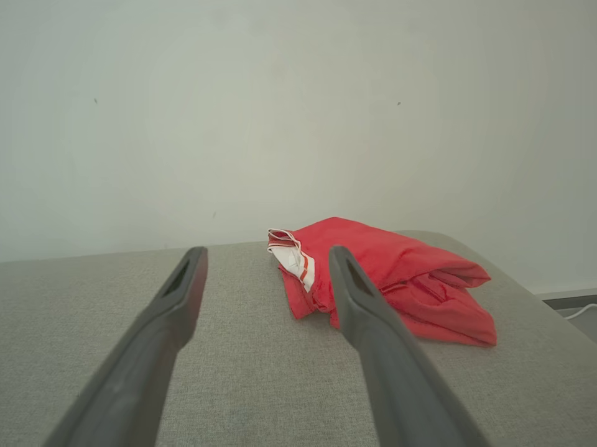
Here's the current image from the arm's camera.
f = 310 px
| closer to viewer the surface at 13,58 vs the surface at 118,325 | The surface at 118,325 |
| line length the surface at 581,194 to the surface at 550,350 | 23.7 inches |
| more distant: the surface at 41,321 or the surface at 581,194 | The surface at 581,194 |
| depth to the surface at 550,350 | 11.6 inches |
